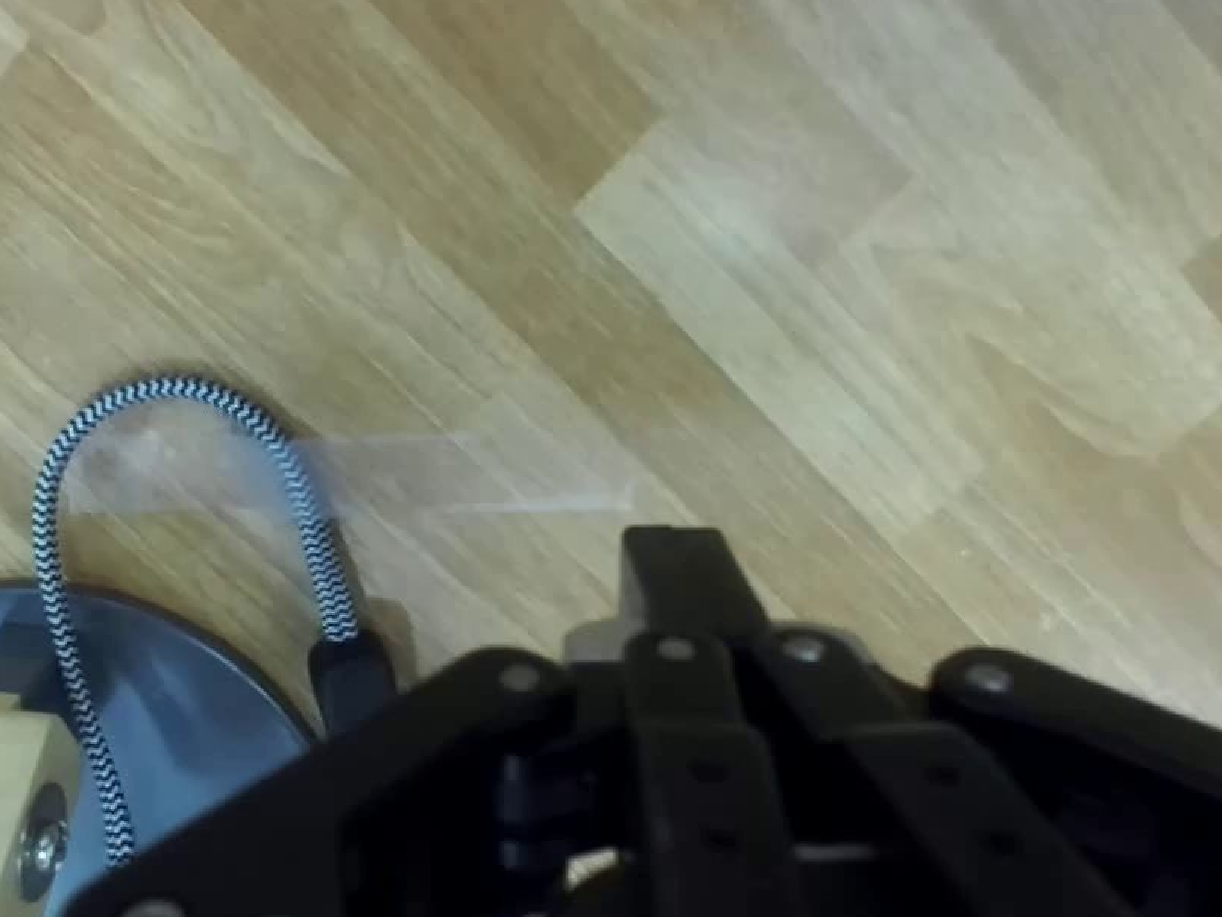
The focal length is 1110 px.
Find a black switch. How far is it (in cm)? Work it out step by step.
Pixel: (351, 676)
Edge pixels: (312, 690), (395, 668)
Apparent size = sqrt((395 - 312)**2 + (690 - 668)**2) = 86 px
Physical size ~ 2.0 cm
Distance = focal length * physical size / apparent size = 1110 * 2.0 / 86 = 25.8 cm
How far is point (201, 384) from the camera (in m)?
0.24
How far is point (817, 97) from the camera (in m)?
0.22
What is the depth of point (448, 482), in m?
0.25
